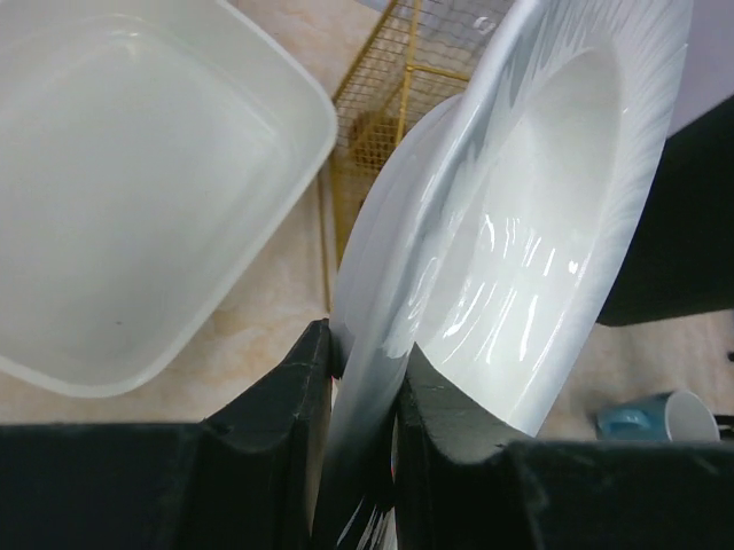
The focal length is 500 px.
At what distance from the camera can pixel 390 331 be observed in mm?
99

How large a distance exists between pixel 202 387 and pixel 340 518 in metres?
0.356

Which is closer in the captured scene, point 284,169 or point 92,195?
point 92,195

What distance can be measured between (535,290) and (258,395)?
5.95 inches

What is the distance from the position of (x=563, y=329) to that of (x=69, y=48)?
0.489 m

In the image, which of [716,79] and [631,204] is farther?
[716,79]

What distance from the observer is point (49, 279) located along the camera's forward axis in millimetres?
402

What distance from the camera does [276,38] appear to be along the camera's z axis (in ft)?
1.903

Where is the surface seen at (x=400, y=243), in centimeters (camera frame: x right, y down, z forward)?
(0.6, -0.6, 9.6)

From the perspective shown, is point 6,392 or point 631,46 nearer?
point 631,46

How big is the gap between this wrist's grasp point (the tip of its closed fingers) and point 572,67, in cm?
10.6

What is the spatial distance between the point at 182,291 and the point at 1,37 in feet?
0.816

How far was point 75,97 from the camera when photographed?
45.3cm

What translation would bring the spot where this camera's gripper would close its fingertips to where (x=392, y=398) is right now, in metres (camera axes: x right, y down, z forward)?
(0.008, 0.007, -0.044)

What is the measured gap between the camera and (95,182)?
1.442 ft

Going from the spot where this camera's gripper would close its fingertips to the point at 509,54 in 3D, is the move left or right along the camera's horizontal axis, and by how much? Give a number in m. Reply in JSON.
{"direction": "right", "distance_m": 0.030}

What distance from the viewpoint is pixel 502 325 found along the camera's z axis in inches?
8.12

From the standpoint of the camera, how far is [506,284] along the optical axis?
201 millimetres

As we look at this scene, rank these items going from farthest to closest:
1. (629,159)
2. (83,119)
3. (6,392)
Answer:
(83,119) → (6,392) → (629,159)

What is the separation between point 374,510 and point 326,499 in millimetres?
16

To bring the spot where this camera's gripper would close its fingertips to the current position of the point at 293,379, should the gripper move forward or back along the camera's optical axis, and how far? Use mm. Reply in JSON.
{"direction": "back", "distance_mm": 50}

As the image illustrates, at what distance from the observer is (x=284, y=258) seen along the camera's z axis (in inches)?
19.60

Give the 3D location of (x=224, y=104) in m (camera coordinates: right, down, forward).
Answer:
(-0.150, -0.178, 0.516)

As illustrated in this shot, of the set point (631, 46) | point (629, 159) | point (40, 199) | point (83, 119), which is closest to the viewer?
point (631, 46)

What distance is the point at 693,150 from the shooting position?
480mm

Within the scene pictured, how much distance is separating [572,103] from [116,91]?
0.452 metres

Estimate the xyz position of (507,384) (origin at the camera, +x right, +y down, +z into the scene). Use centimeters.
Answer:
(6.0, 4.7, 21.2)
